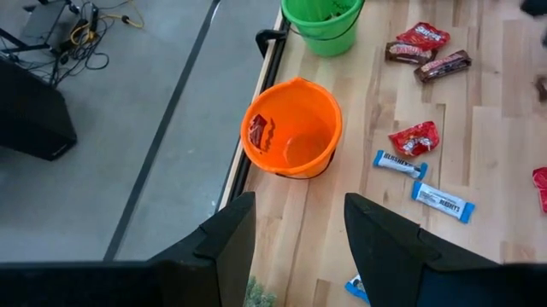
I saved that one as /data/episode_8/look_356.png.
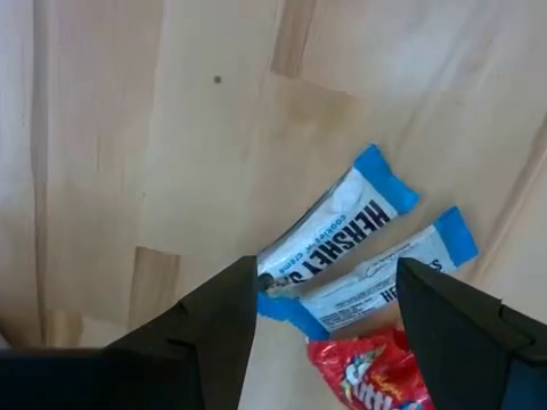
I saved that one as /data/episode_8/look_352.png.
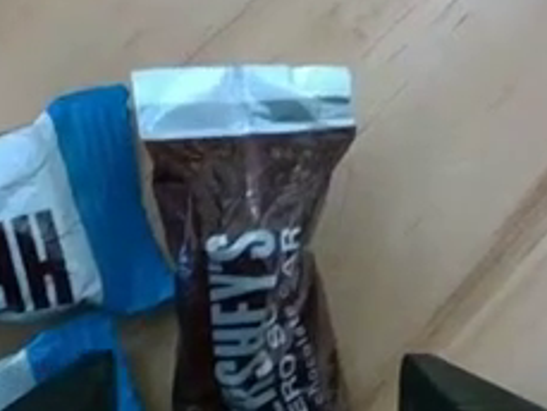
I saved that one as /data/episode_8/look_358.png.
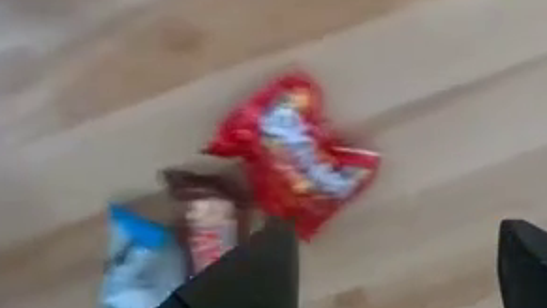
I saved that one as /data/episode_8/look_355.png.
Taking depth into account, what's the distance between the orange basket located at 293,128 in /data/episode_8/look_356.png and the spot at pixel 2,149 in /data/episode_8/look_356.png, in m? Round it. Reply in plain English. Somewhere around 2.8 metres.
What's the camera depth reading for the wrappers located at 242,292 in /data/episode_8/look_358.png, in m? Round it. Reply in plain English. Around 0.1 metres.
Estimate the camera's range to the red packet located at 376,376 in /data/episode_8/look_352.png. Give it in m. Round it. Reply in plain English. Roughly 0.2 metres.
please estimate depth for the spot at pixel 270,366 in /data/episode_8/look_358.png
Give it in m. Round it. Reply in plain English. Somewhere near 0.1 metres.
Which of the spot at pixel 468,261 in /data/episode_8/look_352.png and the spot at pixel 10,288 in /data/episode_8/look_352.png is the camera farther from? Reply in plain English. That's the spot at pixel 10,288 in /data/episode_8/look_352.png.
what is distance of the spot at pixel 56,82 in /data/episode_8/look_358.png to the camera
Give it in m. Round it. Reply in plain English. Roughly 0.1 metres.
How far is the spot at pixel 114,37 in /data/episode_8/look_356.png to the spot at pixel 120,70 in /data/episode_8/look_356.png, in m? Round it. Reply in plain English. They're about 0.4 metres apart.
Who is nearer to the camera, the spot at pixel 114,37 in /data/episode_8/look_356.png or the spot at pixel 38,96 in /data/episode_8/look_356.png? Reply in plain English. It's the spot at pixel 38,96 in /data/episode_8/look_356.png.
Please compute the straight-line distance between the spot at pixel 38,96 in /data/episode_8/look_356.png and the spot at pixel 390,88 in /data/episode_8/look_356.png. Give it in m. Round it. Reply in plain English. About 2.4 metres apart.
